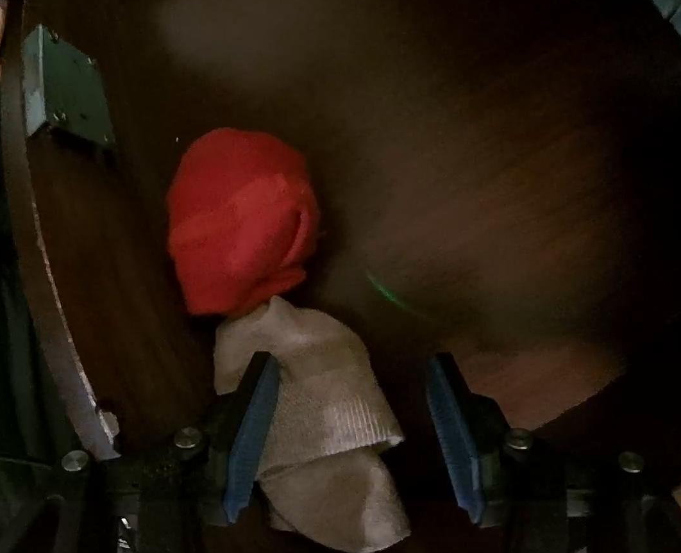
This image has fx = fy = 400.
(1) Find the distance between the spot at pixel x=536, y=536 and the spot at pixel x=170, y=475.
Options: 13.6 cm | 6.8 cm
Solution: 6.8 cm
(2) Does the spot at pixel x=536, y=536 lie beyond 2.4 cm of the camera?
Options: No | Yes
Solution: Yes
(3) Give the depth of the spot at pixel x=83, y=464 relative to the camera.
Options: 6.5 cm | 18.7 cm | 11.0 cm | 3.8 cm
Solution: 6.5 cm
(4) What is the distance between the camera and the spot at pixel x=159, y=493?
Options: 6.0 cm | 11.9 cm
Solution: 6.0 cm
(5) From the spot at pixel x=478, y=489, how far is the spot at pixel x=496, y=509?
Solution: 0.6 cm.
(6) What's the depth to the spot at pixel x=496, y=509?
Options: 2.7 cm | 5.9 cm
Solution: 5.9 cm
(7) Let me check the distance from the spot at pixel x=159, y=493 to the spot at pixel x=487, y=511.
Options: 10.2 cm | 6.1 cm | 3.6 cm
Solution: 6.1 cm
(8) How far away does the spot at pixel x=487, y=511 sit from the point where this was shot?
Options: 4.0 cm | 1.8 cm | 2.7 cm | 5.9 cm
Solution: 5.9 cm
